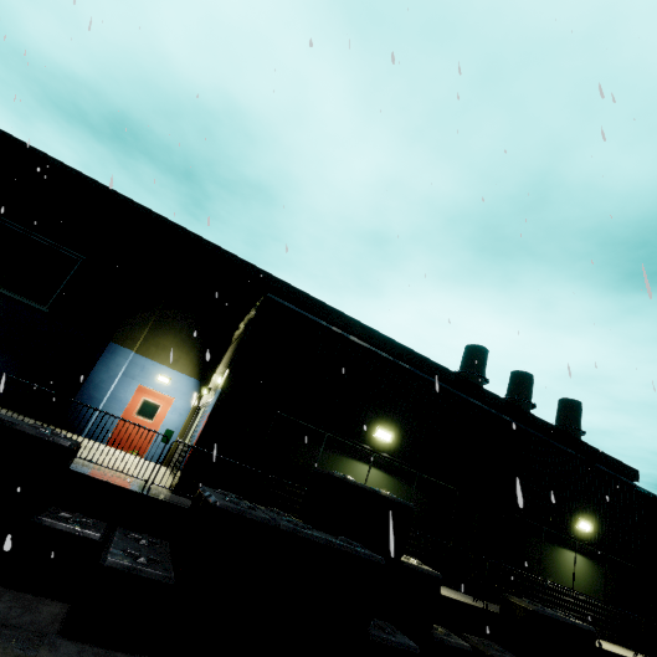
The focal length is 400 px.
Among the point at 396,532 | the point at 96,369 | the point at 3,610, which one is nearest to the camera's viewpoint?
the point at 3,610

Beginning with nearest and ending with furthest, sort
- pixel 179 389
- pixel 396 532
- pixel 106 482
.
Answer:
pixel 106 482 → pixel 396 532 → pixel 179 389

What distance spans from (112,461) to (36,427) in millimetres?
4761

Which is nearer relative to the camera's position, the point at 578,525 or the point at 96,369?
the point at 578,525

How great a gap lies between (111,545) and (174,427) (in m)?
11.2

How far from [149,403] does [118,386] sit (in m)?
1.32

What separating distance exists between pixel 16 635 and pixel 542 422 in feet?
81.6

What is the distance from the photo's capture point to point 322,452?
1039 cm

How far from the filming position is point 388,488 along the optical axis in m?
10.9

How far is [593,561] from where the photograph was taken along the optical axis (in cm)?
1308

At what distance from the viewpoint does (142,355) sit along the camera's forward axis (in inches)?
650

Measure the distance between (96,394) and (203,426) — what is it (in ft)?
28.2

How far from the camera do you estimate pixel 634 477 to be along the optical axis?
25379mm

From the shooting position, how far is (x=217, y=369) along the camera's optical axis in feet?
54.4

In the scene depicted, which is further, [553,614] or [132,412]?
[132,412]

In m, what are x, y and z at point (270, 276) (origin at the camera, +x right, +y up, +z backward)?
(-2.74, 2.44, -18.76)

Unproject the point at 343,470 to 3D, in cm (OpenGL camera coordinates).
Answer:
(40, -372, -1050)

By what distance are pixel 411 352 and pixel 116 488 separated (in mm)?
16153

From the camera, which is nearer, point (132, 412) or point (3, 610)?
point (3, 610)

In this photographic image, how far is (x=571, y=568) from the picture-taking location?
12.7m

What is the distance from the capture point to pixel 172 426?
644 inches

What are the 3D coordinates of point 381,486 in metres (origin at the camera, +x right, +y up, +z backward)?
(1.45, -4.27, -10.81)

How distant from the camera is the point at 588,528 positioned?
12.9 metres
